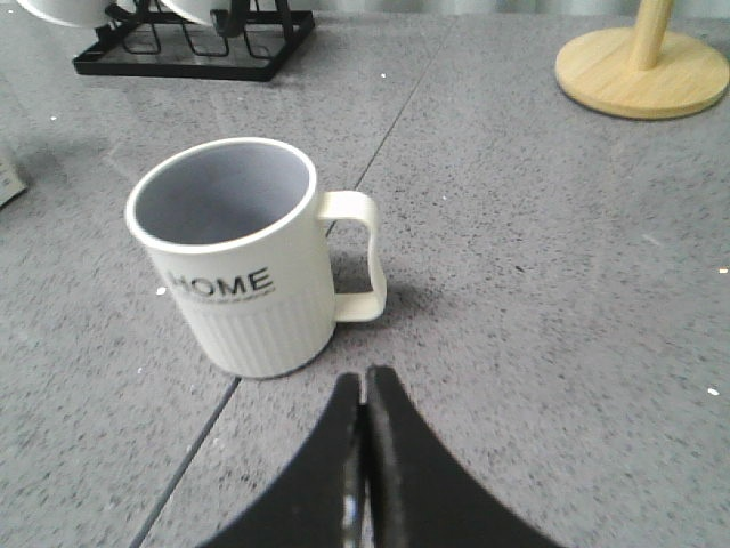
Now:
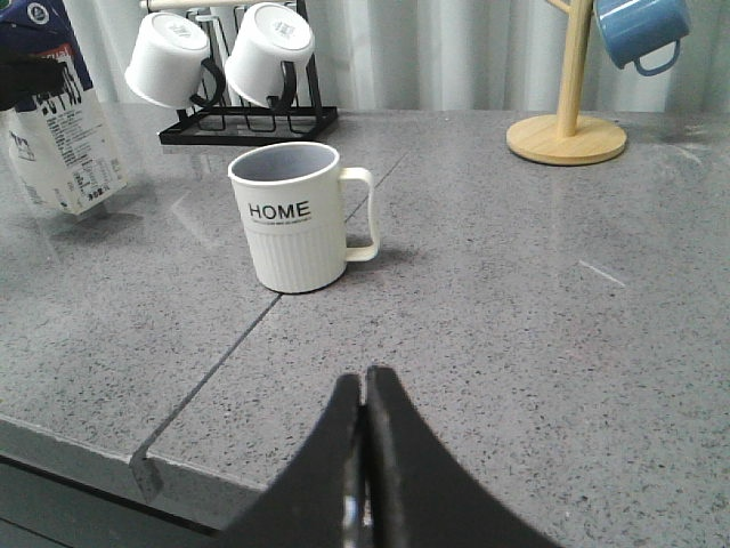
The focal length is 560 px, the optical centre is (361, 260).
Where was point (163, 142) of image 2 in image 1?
[80, 71]
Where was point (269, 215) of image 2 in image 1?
[204, 290]
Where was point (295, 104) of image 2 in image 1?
[255, 8]
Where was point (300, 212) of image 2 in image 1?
[255, 285]
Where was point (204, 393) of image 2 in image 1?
out of view
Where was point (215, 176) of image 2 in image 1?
[148, 133]
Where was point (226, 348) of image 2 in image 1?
[151, 504]
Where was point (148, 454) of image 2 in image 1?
out of view
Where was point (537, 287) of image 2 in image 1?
[635, 375]
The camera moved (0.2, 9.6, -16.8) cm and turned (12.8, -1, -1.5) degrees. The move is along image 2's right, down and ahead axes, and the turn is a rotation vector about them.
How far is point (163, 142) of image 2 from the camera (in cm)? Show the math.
Match in image 1: (80, 71)
Lens distortion: small
Without the rotation = (80, 71) rotated by (-12.8, 1, 1.5) degrees = (109, 197)
Shift in y = 197 − 142 = 55 px
Pixels from centre = 197 − 260 = -63 px
Depth = (focal length × move down − pixels from centre × move ahead) / shift = (560 × 9.6 − (-63) × (-16.8)) / 55 = (5376 − 1058.4) / 55 = 4317.6 / 55 = 78.5 cm
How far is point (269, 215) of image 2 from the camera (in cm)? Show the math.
Match in image 1: (204, 290)
Lens distortion: small
Without the rotation = (204, 290) rotated by (-12.8, 1, 1.5) degrees = (206, 414)
Shift in y = 414 − 215 = 199 px
Pixels from centre = 414 − 260 = 154 px
Depth = (focal length × move down − pixels from centre × move ahead) / shift = (560 × 9.6 − 154 × (-16.8)) / 199 = (5376 − (-2587.2)) / 199 = 7963.2 / 199 = 40.0 cm
